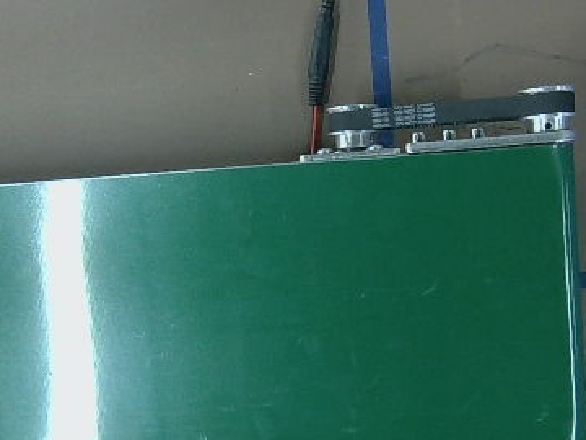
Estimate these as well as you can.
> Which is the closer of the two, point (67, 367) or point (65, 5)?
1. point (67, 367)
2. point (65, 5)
1. point (67, 367)
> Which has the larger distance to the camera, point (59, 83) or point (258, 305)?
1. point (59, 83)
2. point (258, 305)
1. point (59, 83)
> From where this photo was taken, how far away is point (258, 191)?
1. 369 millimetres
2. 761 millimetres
1. 369 millimetres
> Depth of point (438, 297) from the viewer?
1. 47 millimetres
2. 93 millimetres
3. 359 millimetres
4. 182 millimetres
3. 359 millimetres
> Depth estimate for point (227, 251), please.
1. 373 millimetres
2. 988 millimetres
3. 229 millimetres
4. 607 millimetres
1. 373 millimetres
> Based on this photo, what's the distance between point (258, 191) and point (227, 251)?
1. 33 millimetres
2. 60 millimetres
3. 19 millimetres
1. 33 millimetres
